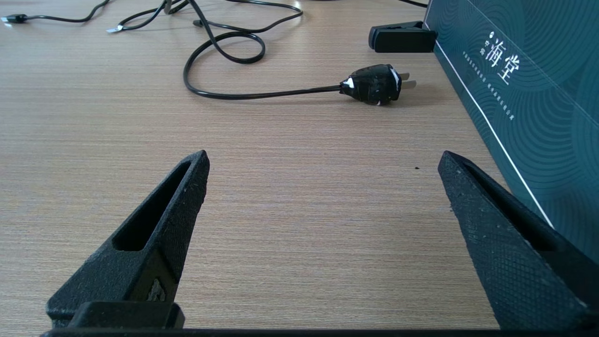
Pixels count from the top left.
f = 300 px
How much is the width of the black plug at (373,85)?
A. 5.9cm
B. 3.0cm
B.
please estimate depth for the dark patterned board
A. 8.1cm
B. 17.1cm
B.
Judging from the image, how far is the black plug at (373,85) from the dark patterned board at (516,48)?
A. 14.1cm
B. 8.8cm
B.
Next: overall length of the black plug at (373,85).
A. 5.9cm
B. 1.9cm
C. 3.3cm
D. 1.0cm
A.
